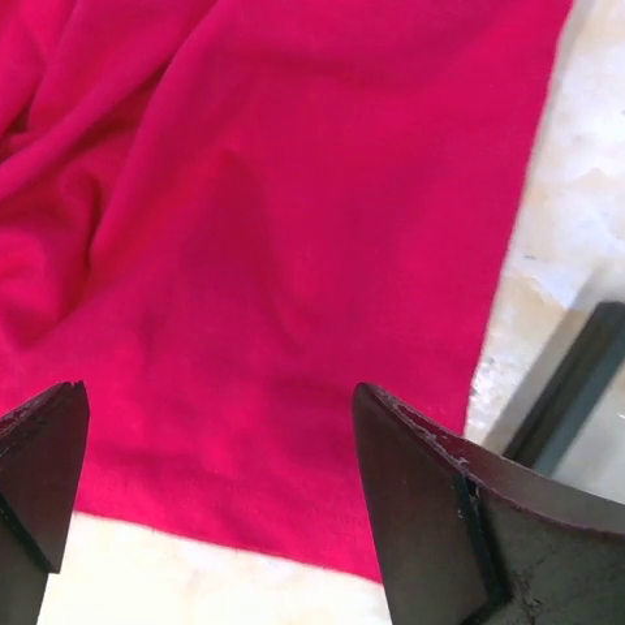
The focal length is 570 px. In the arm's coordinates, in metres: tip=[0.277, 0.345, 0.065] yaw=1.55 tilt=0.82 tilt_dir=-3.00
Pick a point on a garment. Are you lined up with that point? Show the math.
Garment: pixel (166, 201)
Spot straight below the gripper: (239, 366)
Error right in the image ≈ -0.024 m
Error up in the image ≈ 0.056 m
Image right, in the arm's axes = (cos(yaw), sin(yaw)) = (cos(1.55), sin(1.55)) = (0.021, 1.000)
Image up, in the arm's axes = (-sin(yaw), cos(yaw)) = (-1.000, 0.021)
Move = error right × image right + error up × image up = -0.024 × (0.021, 1.000) + 0.056 × (-1.000, 0.021) = (-0.057, -0.023) m
New position = tip + move = (0.277, 0.345) + (-0.057, -0.023) = (0.220, 0.322) m
Distance to move = √((-0.057)² + (-0.023)²) = 0.061 m
Lined up (within 0.02 m)? 0.061 ≥ 0.02, so no
